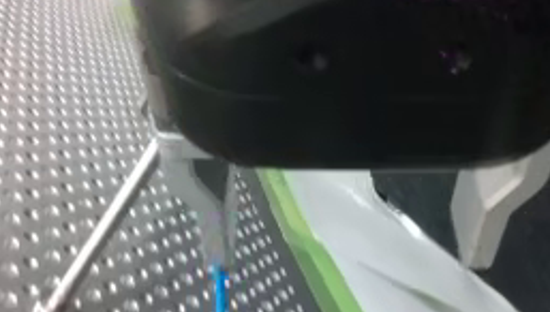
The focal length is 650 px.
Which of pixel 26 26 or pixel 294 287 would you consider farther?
pixel 26 26

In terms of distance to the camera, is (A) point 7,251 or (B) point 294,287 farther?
(B) point 294,287

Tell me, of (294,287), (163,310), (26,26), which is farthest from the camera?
(26,26)

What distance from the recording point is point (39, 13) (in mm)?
620

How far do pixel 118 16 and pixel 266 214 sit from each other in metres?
0.37

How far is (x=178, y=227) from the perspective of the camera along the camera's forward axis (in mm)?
425

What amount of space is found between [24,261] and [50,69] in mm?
251

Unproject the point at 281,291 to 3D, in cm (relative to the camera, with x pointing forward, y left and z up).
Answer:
(43.5, -0.4, -9.2)

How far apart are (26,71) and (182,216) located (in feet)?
0.54

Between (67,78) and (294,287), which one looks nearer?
(294,287)

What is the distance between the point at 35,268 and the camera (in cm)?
30.5

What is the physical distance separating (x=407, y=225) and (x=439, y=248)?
0.05 m

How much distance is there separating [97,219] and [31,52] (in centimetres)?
20.9

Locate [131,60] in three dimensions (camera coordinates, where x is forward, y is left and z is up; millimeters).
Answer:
(668, 143, 94)

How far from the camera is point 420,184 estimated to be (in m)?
0.93

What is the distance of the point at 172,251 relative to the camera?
1.289ft

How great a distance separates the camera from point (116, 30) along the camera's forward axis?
0.72 meters

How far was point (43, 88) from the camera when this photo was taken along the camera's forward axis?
485mm

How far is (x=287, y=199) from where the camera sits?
60.3 cm

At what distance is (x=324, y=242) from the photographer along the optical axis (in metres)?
0.56

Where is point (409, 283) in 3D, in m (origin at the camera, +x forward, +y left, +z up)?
(0.622, -0.132, -0.124)

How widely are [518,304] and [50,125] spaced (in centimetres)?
59.5

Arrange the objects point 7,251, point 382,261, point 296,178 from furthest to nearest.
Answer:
point 296,178
point 382,261
point 7,251
